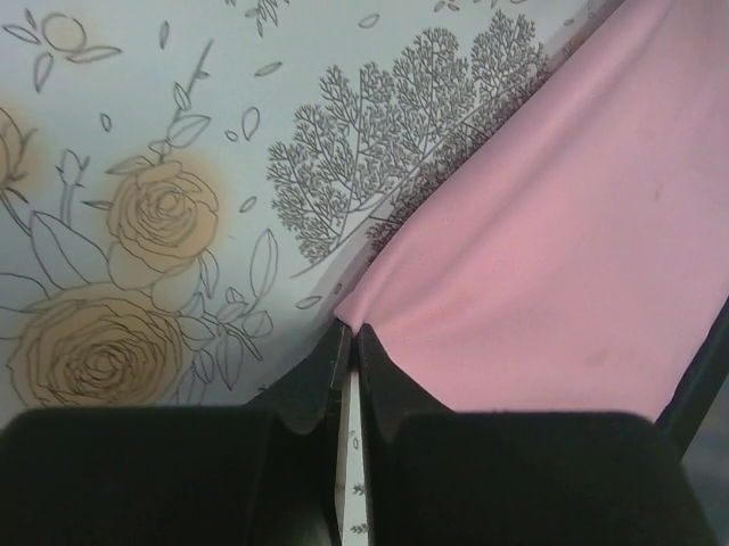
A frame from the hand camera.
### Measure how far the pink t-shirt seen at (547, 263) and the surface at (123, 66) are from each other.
17.5 cm

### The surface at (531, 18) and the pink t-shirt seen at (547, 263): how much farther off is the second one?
2.9 cm

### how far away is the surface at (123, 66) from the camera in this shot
10.2 cm

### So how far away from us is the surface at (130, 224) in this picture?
11.0 cm

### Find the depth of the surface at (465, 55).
15.6 cm

